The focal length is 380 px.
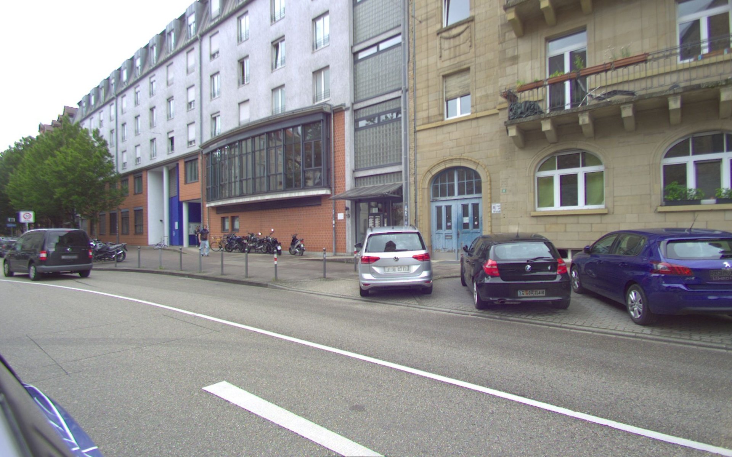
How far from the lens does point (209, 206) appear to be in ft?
86.6

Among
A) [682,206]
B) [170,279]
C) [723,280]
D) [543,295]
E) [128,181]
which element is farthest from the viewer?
[128,181]

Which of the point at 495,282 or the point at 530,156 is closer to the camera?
the point at 495,282

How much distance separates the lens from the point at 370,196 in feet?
51.6

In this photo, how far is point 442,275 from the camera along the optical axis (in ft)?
38.9

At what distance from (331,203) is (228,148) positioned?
9.05 m

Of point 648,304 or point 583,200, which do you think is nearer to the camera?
point 648,304

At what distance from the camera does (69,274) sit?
13842 mm

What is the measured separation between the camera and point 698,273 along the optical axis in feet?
17.4

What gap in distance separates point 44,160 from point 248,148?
82.7 feet

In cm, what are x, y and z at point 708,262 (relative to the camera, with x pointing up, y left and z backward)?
(-49, -486, -531)

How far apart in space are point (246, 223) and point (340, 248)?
8291mm

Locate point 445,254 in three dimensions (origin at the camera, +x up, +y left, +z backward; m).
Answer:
(-1.07, -3.45, -15.38)

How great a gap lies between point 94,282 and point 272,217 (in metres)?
10.3

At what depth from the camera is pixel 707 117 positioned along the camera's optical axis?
385 inches

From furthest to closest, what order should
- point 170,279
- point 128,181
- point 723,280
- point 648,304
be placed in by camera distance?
1. point 128,181
2. point 170,279
3. point 648,304
4. point 723,280

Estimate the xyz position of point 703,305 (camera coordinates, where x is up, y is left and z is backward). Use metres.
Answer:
(-1.05, -4.75, -5.26)

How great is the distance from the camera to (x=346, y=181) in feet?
60.9

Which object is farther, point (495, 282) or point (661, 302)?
point (495, 282)

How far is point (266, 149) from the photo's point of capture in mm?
21212

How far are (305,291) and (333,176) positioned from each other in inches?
381

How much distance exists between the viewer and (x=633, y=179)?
10811 mm

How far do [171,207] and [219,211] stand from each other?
9.44 metres
